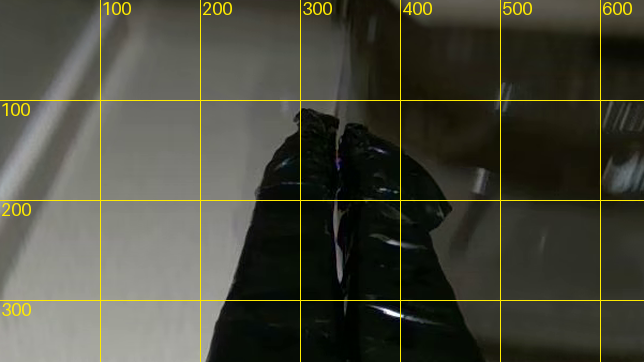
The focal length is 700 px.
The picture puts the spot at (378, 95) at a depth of 341 millimeters.
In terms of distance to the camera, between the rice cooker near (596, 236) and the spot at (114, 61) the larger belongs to the spot at (114, 61).
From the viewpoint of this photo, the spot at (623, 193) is 322 millimeters away.
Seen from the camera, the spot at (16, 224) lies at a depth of 436 millimeters.
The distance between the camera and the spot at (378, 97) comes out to 342 millimeters.
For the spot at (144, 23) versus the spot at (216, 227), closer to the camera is the spot at (216, 227).
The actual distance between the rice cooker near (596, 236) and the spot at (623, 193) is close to 27 millimeters.
